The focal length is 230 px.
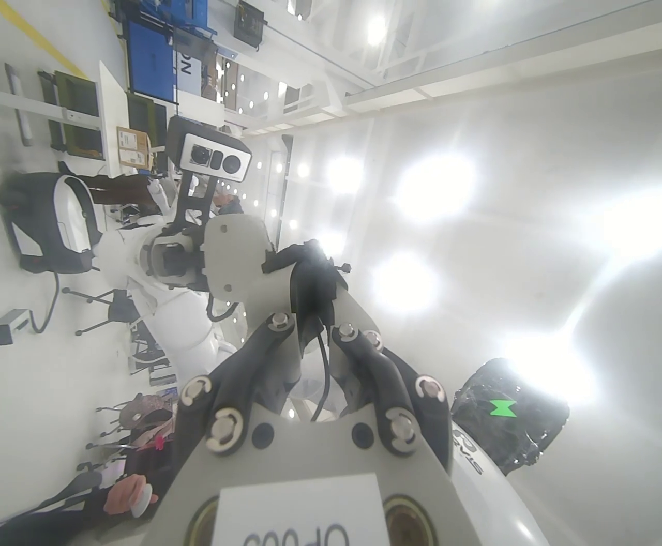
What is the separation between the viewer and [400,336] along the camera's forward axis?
3.919m

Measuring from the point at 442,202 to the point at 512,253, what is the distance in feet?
3.695

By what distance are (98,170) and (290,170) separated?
4.437 meters

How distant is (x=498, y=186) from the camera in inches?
108.56

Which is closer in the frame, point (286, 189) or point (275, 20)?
point (275, 20)

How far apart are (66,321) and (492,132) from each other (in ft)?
16.715

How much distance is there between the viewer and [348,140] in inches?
195.25

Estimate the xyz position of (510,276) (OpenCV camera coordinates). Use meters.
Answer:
(2.203, 0.058, 2.646)

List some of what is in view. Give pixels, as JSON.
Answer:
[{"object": "strap", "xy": [322, 357]}]

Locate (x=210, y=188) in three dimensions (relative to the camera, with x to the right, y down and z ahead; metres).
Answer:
(-0.112, -0.086, 0.238)

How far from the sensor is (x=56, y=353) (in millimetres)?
2005

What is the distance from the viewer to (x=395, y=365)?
0.266ft

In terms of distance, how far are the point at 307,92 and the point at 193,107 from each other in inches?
101.33

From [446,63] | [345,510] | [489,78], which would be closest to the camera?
[345,510]

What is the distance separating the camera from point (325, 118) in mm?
5406

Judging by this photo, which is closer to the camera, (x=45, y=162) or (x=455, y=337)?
(x=45, y=162)

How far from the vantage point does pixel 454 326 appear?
3.176 metres

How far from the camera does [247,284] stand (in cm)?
15.3
